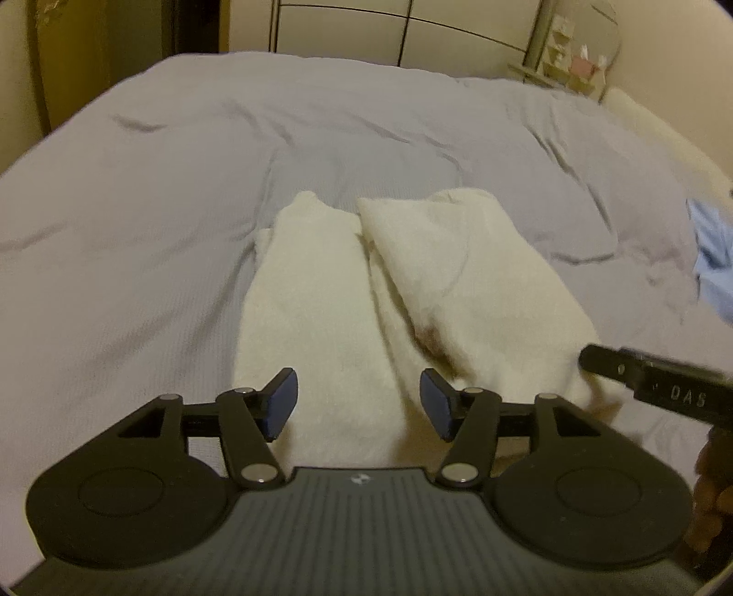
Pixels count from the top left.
Where in the image can you see a grey bed cover? -> 137,220
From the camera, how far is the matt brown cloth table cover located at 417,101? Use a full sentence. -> I'd need a view that shows the matt brown cloth table cover, and this one doesn't.
Locate a cream fleece garment with one point. -> 367,294
